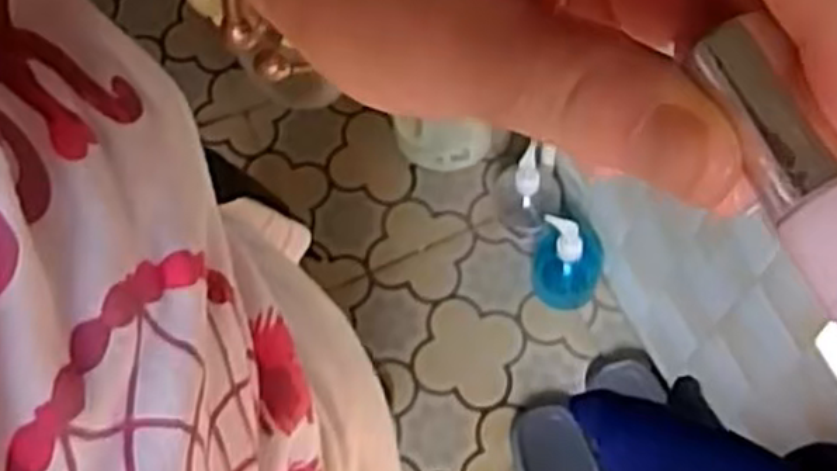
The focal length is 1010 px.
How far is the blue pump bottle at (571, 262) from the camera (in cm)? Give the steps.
Edge pixels: (567, 213), (567, 311)
Physical size: about 11.8 cm
Size in pixels = 311 - 213 = 98 px
Depth = focal length * physical size / size in pixels = 1010 * 11.8 / 98 = 121.6 cm
